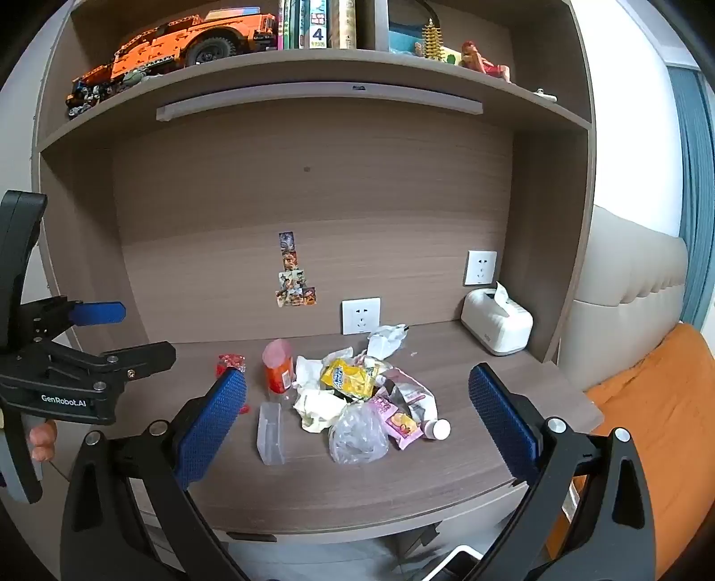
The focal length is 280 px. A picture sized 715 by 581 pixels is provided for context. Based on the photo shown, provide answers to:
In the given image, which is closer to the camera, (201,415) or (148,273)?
(201,415)

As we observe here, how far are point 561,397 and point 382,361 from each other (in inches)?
14.75

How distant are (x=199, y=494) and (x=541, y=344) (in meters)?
0.69

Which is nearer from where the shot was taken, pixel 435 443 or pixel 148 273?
pixel 435 443

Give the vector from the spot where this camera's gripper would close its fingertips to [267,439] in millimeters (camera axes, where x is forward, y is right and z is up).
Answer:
(180, -116, -154)

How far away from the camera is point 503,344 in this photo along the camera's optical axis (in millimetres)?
517

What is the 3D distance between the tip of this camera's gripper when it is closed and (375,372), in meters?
0.34

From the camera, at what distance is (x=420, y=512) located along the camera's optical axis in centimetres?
25.5

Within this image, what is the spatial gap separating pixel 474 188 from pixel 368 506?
621 mm

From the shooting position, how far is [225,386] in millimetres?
92

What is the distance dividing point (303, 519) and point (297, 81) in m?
0.56

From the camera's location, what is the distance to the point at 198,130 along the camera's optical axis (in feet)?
1.30

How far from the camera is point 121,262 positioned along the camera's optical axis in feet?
1.49

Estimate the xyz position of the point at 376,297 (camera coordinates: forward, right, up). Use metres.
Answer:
(0.615, 0.047, -0.008)

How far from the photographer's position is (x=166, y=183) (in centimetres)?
42.7

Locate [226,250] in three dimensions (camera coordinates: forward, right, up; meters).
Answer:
(0.514, -0.264, 0.088)

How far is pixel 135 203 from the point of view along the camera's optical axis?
1.395 ft

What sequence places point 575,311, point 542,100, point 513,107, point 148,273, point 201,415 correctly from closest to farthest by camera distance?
point 201,415 → point 542,100 → point 513,107 → point 148,273 → point 575,311

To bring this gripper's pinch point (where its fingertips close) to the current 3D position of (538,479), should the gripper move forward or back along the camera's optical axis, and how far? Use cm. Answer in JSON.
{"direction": "back", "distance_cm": 8.3}

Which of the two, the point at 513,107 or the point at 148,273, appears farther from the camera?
the point at 148,273

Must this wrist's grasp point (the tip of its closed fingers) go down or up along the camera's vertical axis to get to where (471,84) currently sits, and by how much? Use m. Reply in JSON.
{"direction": "up", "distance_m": 0.311}

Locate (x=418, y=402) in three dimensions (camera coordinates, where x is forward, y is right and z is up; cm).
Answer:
(40.1, 9.8, -17.1)

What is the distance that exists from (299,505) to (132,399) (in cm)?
40.4

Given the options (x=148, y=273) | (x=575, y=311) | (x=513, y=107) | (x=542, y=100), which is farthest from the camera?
(x=575, y=311)

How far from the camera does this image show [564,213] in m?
0.41

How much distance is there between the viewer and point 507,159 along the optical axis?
0.52 metres

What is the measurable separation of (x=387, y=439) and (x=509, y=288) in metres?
0.48
